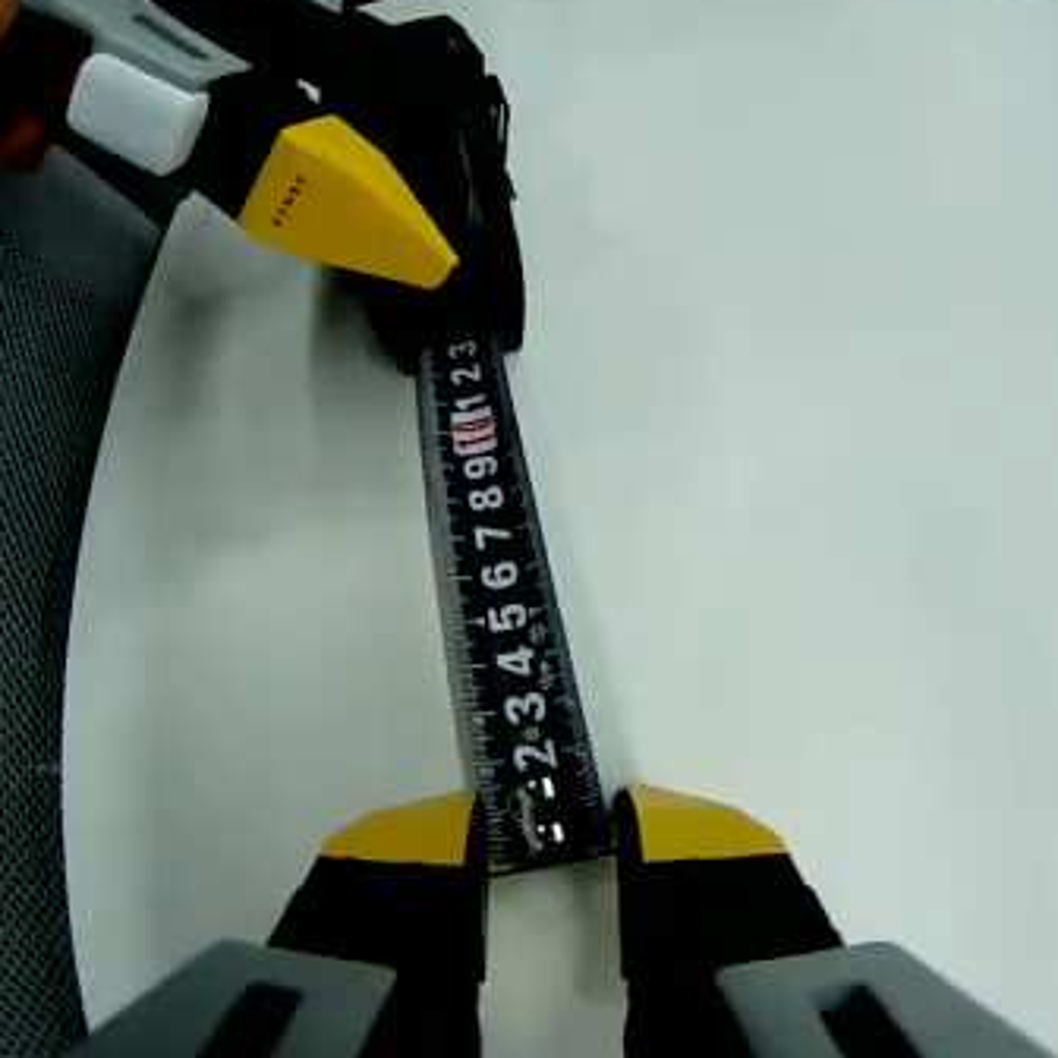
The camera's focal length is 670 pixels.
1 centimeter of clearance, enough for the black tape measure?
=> No.
